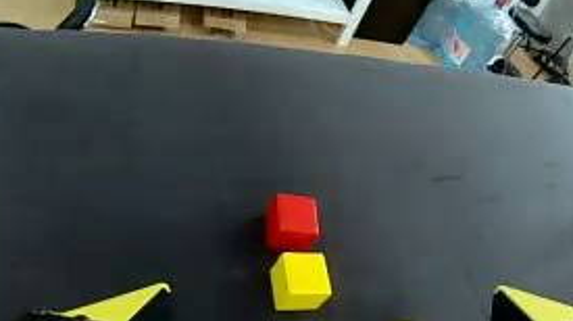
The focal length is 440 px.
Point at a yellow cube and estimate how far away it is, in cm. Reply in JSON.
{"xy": [299, 278], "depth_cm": 26.9}
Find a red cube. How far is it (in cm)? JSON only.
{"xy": [294, 215], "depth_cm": 30.3}
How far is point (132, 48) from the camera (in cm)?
38.1
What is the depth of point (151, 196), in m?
0.29
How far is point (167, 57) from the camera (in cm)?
39.2
